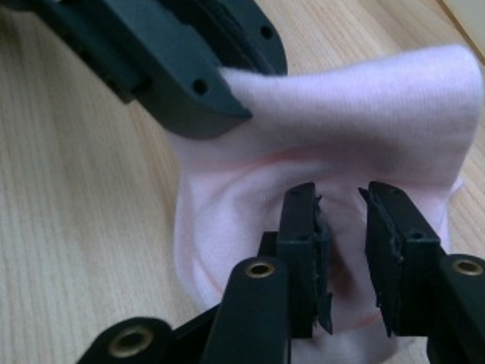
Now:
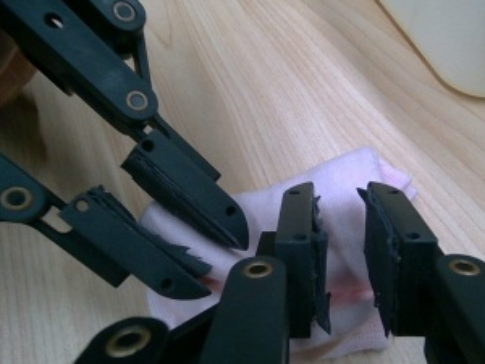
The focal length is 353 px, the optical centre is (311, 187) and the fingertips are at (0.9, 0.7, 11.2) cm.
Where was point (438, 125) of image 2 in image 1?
[481, 109]
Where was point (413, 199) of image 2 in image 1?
[454, 188]
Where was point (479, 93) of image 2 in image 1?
out of view
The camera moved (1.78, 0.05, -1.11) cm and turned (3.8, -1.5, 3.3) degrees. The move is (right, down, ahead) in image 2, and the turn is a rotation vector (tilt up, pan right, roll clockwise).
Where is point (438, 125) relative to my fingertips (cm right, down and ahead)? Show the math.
Same point in image 1: (481, 109)
Lens distortion: small
Corrected for the turn = (481, 109) rotated by (-3.8, 1.5, -3.3) degrees = (486, 123)
Shift in x = 486 - 438 = 48 px
Pixels from centre = 486 - 311 = 175 px
Depth = (focal length · move right - pixels from centre · move ahead) / shift = (353 · 1.78 - 175 · (-1.11)) / 48 = (628.34 - (-194.25)) / 48 = 822.59 / 48 = 17.1 cm
Right of the camera = (x - centre x) · depth / focal length = (438 - 311) · 17.1 / 353 = 6.2 cm
Down from the camera = (y - centre y) · depth / focal length = (125 - 187) · 17.1 / 353 = -3.0 cm
From the fingertips = (right, down, depth) - fingertips = (6.2, -3.0, 17.1) - (0.9, 0.7, 11.2) = (5.3, -3.7, 5.9) cm
Would closing now pinch that exact spot? no
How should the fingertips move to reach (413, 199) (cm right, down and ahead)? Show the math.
Same point in image 1: (454, 188)
Lens distortion: small
Corrected for the turn = (454, 188) rotated by (-3.8, 1.5, -3.3) degrees = (466, 203)
Shift in x = 466 - 413 = 53 px
Pixels from centre = 466 - 311 = 155 px
Depth = (focal length · move right - pixels from centre · move ahead) / shift = (353 · 1.78 - 155 · (-1.11)) / 53 = (628.34 - (-172.05)) / 53 = 800.39 / 53 = 15.1 cm
Right of the camera = (x - centre x) · depth / focal length = (413 - 311) · 15.1 / 353 = 4.4 cm
Down from the camera = (y - centre y) · depth / focal length = (199 - 187) · 15.1 / 353 = 0.5 cm
From the fingertips = (right, down, depth) - fingertips = (4.4, 0.5, 15.1) - (0.9, 0.7, 11.2) = (3.5, -0.2, 3.9) cm
Would closing now pinch that exact spot? no
